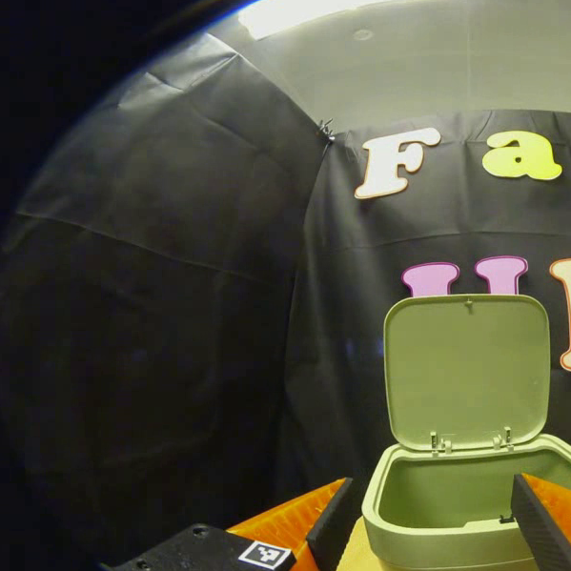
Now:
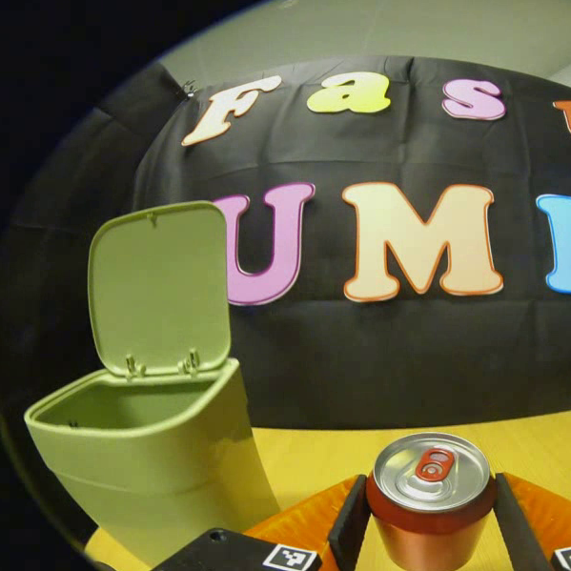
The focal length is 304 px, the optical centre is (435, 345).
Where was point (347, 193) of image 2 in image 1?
[554, 269]
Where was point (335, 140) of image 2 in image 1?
[527, 210]
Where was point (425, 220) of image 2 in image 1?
out of view
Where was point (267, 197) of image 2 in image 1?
[478, 268]
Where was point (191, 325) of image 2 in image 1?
[505, 407]
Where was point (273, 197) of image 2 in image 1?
[485, 269]
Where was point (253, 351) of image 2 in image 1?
hidden
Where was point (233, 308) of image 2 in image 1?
hidden
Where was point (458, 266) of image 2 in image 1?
out of view
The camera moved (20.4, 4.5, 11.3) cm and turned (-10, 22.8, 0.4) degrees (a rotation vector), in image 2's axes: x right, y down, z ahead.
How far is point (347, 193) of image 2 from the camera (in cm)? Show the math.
Same point in image 1: (554, 269)
Lens distortion: too large to triangulate
Estimated depth ≈ 57.1 cm
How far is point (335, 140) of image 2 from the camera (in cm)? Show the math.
Same point in image 1: (527, 210)
Lens distortion: too large to triangulate
Estimated depth ≈ 53.7 cm
